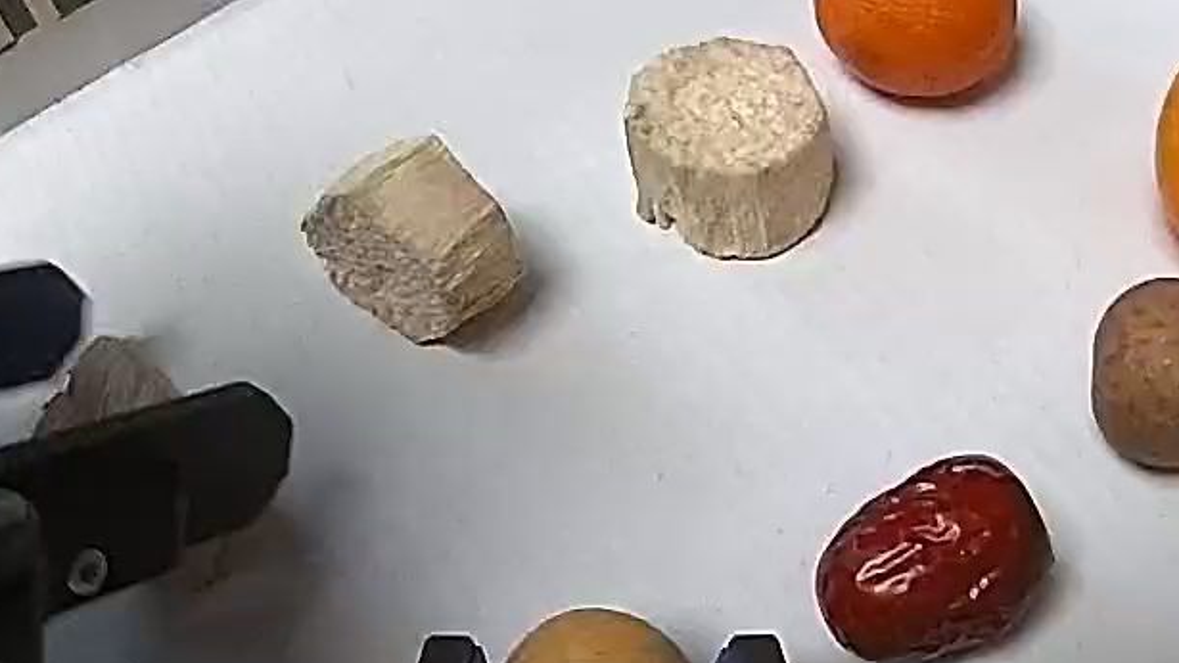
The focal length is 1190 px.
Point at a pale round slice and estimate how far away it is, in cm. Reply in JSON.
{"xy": [723, 119], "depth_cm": 16.4}
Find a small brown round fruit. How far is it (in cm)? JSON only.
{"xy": [1170, 353], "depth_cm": 13.1}
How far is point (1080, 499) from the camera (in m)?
0.143
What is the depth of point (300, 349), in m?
0.178
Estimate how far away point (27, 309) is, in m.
0.157
